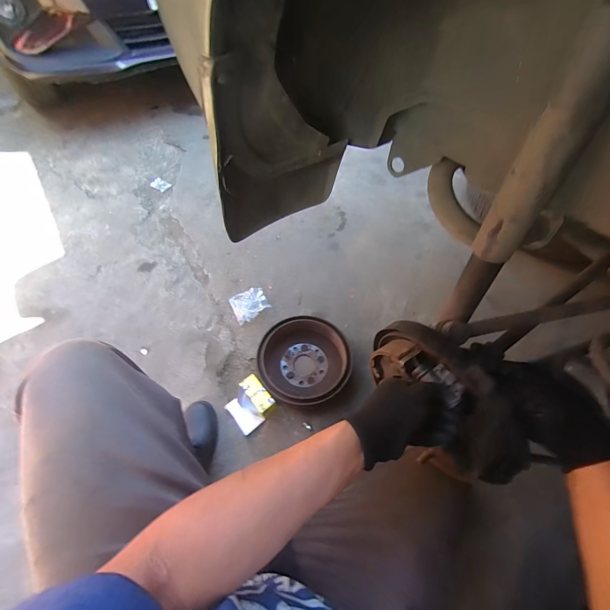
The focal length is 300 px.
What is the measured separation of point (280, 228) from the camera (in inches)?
48.88

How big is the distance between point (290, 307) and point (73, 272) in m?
0.811

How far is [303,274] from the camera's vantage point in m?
1.126

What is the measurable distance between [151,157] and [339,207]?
1.001m

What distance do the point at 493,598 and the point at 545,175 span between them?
2.787 ft

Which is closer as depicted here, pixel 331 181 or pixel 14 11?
pixel 331 181

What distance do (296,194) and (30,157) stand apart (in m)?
1.590

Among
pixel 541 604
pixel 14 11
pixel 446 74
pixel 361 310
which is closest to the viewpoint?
pixel 446 74

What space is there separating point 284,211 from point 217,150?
0.290m

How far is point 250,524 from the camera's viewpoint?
0.862 ft

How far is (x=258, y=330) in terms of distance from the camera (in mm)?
986

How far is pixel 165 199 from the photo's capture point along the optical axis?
1.345m

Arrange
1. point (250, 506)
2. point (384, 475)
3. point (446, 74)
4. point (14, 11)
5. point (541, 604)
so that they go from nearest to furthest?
point (250, 506) < point (446, 74) < point (384, 475) < point (541, 604) < point (14, 11)

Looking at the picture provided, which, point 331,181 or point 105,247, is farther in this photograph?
point 105,247

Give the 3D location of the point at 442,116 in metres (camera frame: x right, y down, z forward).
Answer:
(0.212, -0.292, 0.468)

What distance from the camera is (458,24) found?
1.194ft

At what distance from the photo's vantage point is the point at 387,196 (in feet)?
4.446

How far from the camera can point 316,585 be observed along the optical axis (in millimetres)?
394

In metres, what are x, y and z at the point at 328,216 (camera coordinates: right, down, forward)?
(0.103, -0.379, 1.300)

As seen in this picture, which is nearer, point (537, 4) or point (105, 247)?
point (537, 4)

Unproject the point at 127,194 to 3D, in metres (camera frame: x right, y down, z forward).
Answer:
(-0.799, -0.499, 1.366)

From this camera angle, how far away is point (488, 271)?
0.459 m

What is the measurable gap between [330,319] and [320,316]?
3.5 cm
